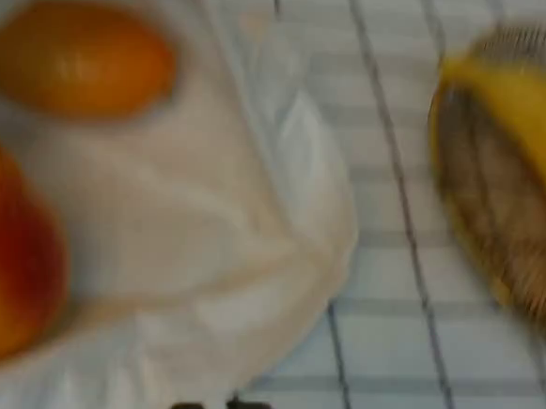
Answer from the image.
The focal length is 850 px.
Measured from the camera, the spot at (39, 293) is 24.7 cm away.
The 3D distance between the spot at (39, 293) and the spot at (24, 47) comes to 9.9 cm.
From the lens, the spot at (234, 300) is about 30.1 cm away.
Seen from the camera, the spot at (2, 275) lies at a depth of 23.6 cm.
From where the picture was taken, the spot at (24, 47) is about 30.0 cm away.
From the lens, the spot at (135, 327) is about 27.3 cm away.
